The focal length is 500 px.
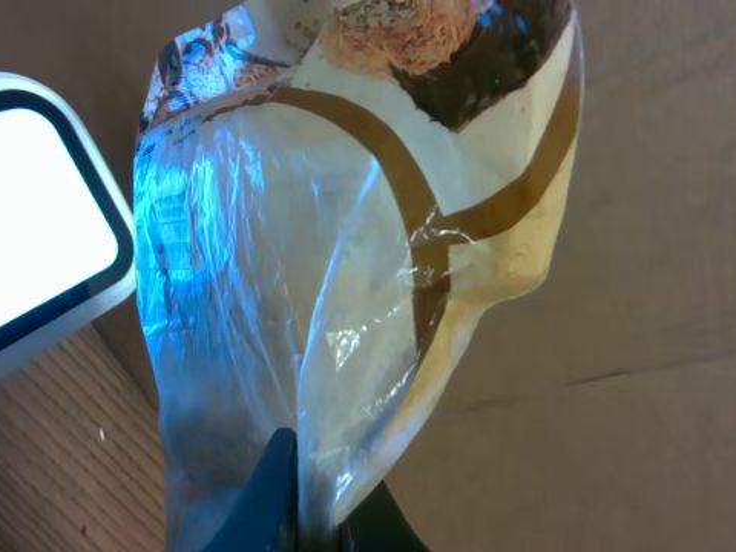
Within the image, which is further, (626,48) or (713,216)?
(713,216)

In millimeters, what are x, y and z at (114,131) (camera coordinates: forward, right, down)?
(225, -120, -68)

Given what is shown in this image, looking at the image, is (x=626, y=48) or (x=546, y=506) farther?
(x=546, y=506)

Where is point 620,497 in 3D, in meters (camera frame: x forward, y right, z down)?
(0.286, 0.139, 0.123)

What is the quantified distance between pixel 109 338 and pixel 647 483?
304 millimetres

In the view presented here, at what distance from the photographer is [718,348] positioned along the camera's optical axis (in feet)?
0.781

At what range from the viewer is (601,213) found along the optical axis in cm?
21.6

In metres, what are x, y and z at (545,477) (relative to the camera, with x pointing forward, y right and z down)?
(0.287, 0.099, 0.113)

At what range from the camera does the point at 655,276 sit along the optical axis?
226mm

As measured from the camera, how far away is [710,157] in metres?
0.202

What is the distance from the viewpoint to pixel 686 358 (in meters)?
0.242

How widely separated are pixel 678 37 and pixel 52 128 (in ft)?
0.739

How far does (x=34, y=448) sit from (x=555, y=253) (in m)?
0.247

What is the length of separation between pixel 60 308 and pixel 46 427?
0.095 meters

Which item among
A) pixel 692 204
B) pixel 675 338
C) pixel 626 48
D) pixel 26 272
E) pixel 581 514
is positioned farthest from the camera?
pixel 581 514

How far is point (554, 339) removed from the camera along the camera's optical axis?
0.807ft

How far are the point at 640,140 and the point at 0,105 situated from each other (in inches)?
9.11

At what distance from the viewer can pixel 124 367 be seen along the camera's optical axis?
271 mm

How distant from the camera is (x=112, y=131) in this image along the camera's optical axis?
22.5 centimetres

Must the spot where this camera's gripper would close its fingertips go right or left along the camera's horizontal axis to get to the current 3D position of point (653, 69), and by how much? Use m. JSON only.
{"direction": "right", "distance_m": 0.113}

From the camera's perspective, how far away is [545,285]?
234 millimetres

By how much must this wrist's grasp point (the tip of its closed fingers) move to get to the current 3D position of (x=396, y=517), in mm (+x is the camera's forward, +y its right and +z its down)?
(-31, 11, -4)

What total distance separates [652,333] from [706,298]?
26 mm

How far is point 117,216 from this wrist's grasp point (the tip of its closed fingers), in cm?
13.8

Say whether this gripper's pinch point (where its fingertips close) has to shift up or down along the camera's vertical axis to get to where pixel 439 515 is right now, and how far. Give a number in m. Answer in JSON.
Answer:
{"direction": "down", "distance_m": 0.114}

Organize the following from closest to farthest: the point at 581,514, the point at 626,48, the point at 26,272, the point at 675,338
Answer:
the point at 26,272, the point at 626,48, the point at 675,338, the point at 581,514

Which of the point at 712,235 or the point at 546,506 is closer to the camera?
the point at 712,235
